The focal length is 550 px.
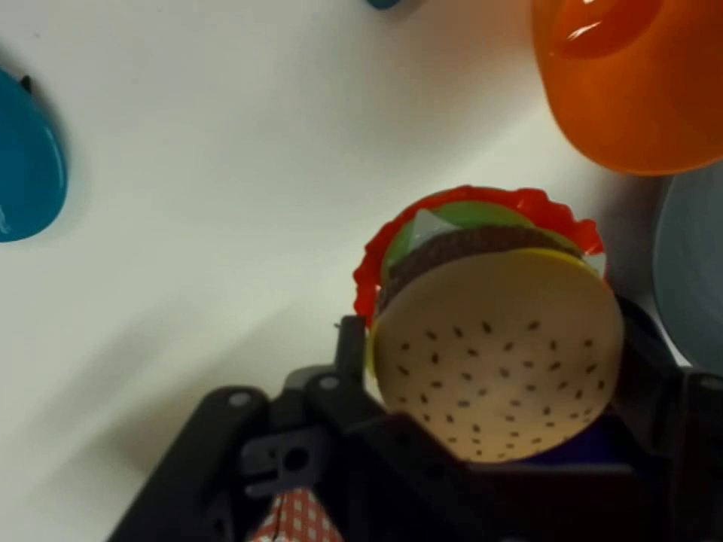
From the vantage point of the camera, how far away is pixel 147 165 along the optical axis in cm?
26.0

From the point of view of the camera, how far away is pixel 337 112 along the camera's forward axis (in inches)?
9.54

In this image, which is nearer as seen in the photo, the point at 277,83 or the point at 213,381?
the point at 277,83

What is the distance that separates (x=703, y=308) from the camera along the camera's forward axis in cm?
27.7

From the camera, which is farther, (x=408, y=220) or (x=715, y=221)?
(x=715, y=221)

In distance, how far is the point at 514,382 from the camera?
13.2 centimetres

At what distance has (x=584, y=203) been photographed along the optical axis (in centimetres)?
26.4

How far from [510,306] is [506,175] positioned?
144mm

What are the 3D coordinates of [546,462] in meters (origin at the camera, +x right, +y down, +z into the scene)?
(0.077, 0.080, 0.229)

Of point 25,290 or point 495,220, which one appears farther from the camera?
point 25,290

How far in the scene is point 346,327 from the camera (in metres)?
0.150

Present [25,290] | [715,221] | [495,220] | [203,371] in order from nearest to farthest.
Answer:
1. [495,220]
2. [715,221]
3. [25,290]
4. [203,371]

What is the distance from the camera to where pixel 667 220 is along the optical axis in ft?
0.767

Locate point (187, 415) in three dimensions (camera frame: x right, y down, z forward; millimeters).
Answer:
(-113, 94, 361)

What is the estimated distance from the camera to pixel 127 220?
10.92 inches

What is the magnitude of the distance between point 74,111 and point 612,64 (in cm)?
22.7

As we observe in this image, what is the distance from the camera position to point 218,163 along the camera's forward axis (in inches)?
10.17

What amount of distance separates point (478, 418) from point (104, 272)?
0.231 metres

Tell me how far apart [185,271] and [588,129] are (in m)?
0.208

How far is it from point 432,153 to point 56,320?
0.230 meters

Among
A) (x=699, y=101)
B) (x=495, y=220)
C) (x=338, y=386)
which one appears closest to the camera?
(x=338, y=386)

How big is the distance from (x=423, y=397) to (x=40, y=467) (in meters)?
0.368

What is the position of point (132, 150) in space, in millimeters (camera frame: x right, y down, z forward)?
(-104, -55, 256)
